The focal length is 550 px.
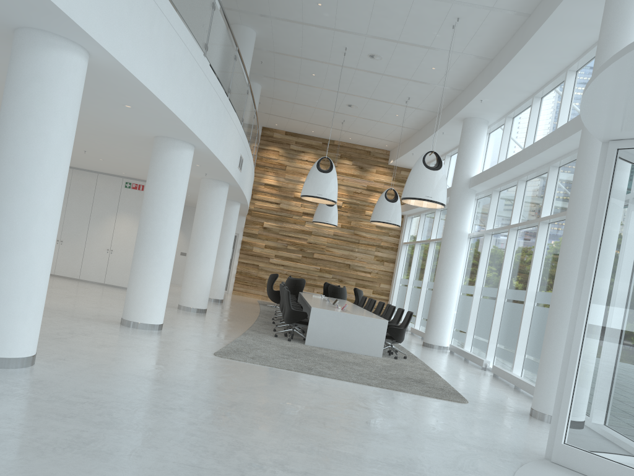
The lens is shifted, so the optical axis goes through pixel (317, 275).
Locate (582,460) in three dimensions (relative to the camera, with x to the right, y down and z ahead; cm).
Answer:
(243, 169, 504)

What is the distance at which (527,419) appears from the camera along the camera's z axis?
717cm

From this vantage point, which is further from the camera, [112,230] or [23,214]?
[112,230]

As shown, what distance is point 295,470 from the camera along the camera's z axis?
3.83 m

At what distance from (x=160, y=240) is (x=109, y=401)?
4542mm

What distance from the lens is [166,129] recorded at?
8.24 m

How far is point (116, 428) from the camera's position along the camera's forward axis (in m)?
4.01

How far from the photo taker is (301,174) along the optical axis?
853 inches

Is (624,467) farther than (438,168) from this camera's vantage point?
No

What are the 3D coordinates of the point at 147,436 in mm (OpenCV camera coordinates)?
(-1226, 1157, 3961)

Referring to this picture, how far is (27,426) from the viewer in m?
3.73

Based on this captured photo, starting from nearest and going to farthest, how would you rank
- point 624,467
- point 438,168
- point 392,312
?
1. point 624,467
2. point 438,168
3. point 392,312

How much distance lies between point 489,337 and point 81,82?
9710mm

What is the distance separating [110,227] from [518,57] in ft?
36.5

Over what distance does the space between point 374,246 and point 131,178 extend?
9.96 metres

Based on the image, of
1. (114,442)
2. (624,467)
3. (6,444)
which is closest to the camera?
(6,444)

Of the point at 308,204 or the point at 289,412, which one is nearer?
the point at 289,412

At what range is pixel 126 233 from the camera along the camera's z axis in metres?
15.4

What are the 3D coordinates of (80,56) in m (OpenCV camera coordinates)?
(-2.25, -2.09, 5.21)

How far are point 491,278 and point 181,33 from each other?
9.11 m

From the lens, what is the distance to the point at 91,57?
5.51 metres

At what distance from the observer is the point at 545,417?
284 inches

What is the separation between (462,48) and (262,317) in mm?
7937
